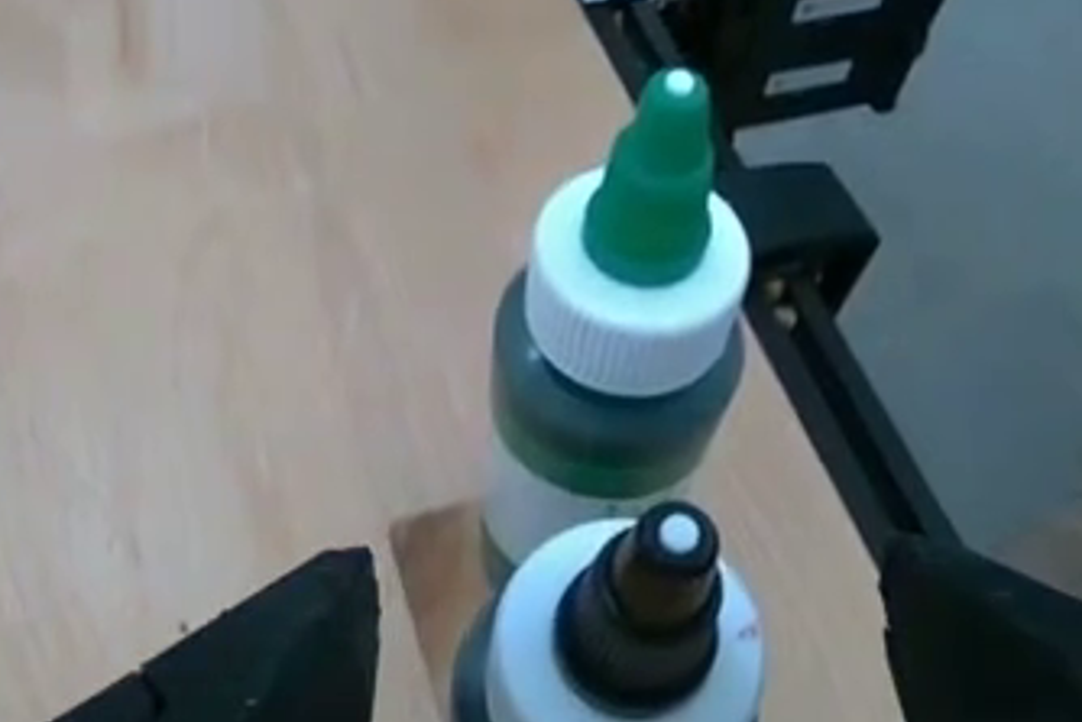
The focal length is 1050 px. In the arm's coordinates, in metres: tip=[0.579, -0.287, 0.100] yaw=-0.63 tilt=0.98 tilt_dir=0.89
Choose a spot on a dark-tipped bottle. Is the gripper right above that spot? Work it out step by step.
Dark-tipped bottle: at (610, 713)
Where the gripper would land: (623, 565)
Gap right in the image ≈ -0.001 m
Gap up in the image ≈ -0.013 m
Image right, in the arm's axes = (cos(yaw), sin(yaw)) = (cos(-0.63), sin(-0.63)) = (0.808, -0.589)
Image up, in the arm's axes = (-sin(yaw), cos(yaw)) = (0.589, 0.808)
Move = gap right × image right + gap up × image up = -0.001 × (0.808, -0.589) + (-0.013) × (0.589, 0.808) = (-0.008, -0.010) m
Goal = tip + move = (0.579, -0.287) + (-0.008, -0.010) = (0.571, -0.297) m
Length of the move = √((-0.008)² + (-0.010)²) = 0.013 m
Lined up (within 0.02 m)? 0.013 < 0.02, so yes
